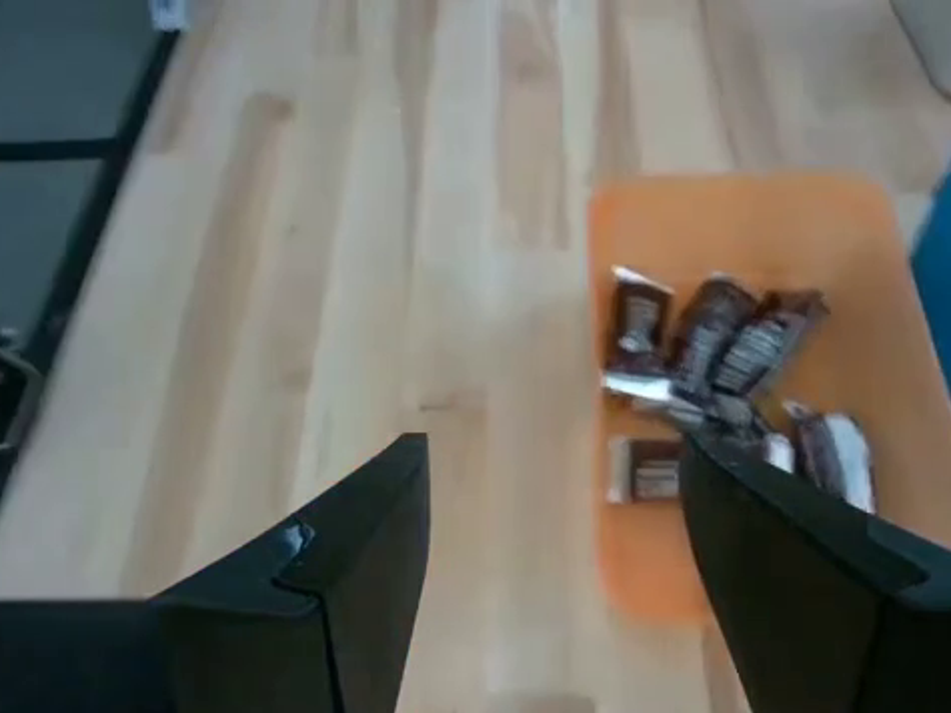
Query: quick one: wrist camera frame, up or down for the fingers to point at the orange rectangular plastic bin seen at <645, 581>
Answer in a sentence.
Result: Move the hand down.
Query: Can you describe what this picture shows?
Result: A wooden tabletop seen from above, with an orange tray holding several small wrapped items in dark brown packaging, and two black gripper fingers reaching in from the bottom.
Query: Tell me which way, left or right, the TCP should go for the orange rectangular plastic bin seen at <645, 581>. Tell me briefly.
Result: Looks like right.
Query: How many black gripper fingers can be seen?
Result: There are two black gripper fingers.
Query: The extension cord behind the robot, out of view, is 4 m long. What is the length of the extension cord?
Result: 4 m
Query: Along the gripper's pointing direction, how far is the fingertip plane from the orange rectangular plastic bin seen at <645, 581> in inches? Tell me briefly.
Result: Approximately 4.9 inches.
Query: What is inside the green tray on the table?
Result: The tray is orange, not green, and it holds small items in dark brown wrappers.
